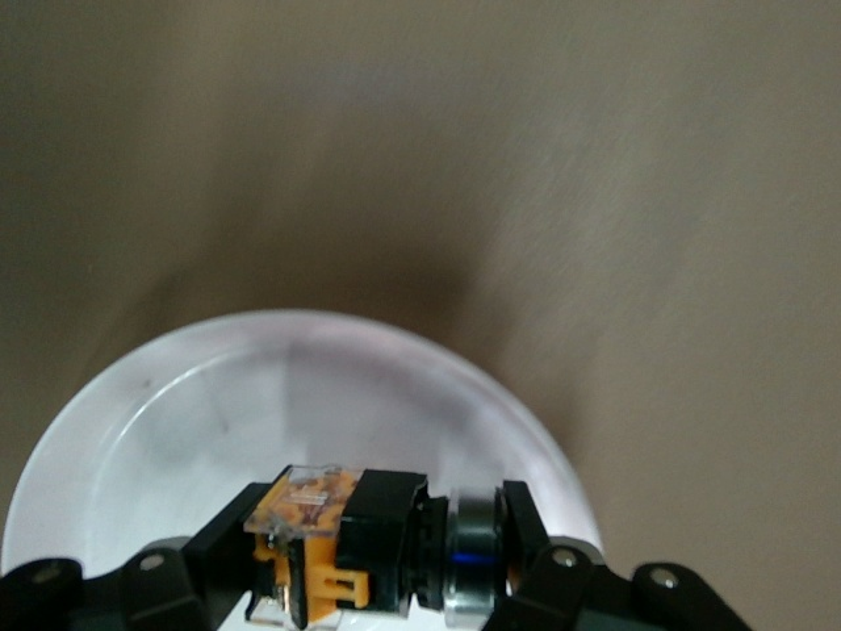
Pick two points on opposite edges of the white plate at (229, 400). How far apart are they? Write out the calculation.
Actual size ≈ 14.7 cm
Edges: (33, 452), (537, 421)
Apparent size = sqrt((537 - 33)^2 + (452 - 421)^2) = 505 px
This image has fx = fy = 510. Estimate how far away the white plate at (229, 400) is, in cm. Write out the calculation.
Depth = focal length * actual size / apparent size = 510 * 14.7 / 505 = 14.8 cm
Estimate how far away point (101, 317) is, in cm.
15.6
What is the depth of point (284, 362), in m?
0.154
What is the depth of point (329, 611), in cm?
12.2
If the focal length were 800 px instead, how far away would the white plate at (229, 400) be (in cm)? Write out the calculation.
Depth = focal length * actual size / apparent size = 800 * 14.7 / 505 = 23.3 cm
